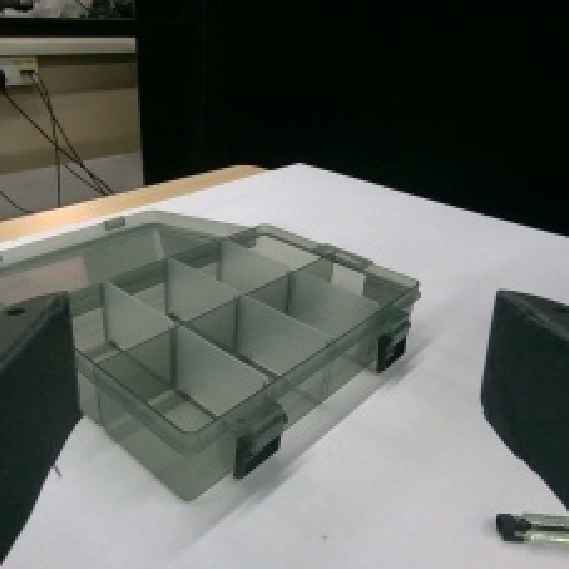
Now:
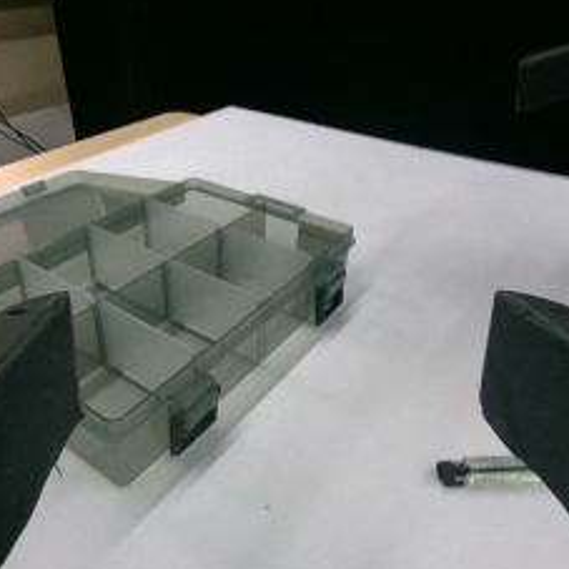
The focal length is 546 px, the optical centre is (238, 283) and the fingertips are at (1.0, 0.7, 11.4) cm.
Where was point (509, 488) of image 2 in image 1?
out of view
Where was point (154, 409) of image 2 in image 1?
[221, 431]
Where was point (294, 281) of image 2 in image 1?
[360, 327]
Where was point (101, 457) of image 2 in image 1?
[170, 470]
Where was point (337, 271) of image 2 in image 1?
[402, 322]
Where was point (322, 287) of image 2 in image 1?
[386, 335]
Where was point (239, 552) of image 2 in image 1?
out of view
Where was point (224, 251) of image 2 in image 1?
[293, 293]
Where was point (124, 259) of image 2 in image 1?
[200, 292]
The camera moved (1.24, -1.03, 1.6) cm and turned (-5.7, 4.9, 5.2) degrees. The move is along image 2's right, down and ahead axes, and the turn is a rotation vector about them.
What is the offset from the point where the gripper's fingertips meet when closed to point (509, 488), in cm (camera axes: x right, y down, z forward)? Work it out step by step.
Same point in image 1: out of view, so can't triangulate
Depth by eye ≈ 22.1 cm
Right of the camera ≈ 11.1 cm
Down from the camera ≈ 8.4 cm
Offset = (right, down, depth) − fingertips = (11.1, 8.4, 22.1) − (1.0, 0.7, 11.4) = (10.1, 7.7, 10.7) cm
Would the fingertips close on that exact spot? no
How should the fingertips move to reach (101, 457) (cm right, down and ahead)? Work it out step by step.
Same point in image 1: (170, 470)
Lens distortion: small
With the camera's turn undone = (170, 470) rotated by (5.7, -4.9, -5.2) degrees = (139, 420)
Parallax in x = 139 − 101 = 38 px
Pixels from centre = 139 − 238 = -99 px
Depth = (focal length × move right − pixels from centre × move ahead) / parallax = (546 × 1.24 − (-99) × 1.6) / 38 = (677.04 − (-158.4)) / 38 = 835.44 / 38 = 22.0 cm
Right of the camera = (x − centre x) × depth / focal length = (101 − 238) × 22.0 / 546 = -5.5 cm
Down from the camera = (y − centre y) × depth / focal length = (457 − 283) × 22.0 / 546 = 7.0 cm
Offset = (right, down, depth) − fingertips = (-5.5, 7.0, 22.0) − (1.0, 0.7, 11.4) = (-6.5, 6.3, 10.6) cm
Would the fingertips close on that exact spot? no
